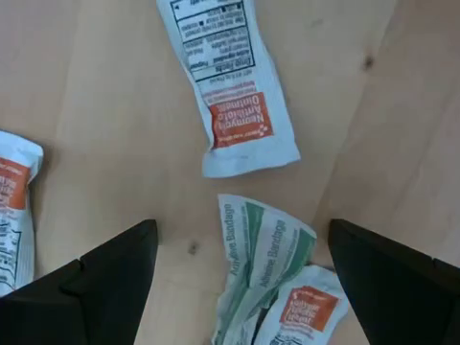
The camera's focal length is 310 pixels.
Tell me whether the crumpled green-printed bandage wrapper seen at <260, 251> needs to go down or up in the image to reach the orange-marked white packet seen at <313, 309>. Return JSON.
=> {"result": "down"}
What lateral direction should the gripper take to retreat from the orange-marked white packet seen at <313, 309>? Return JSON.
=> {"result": "left"}
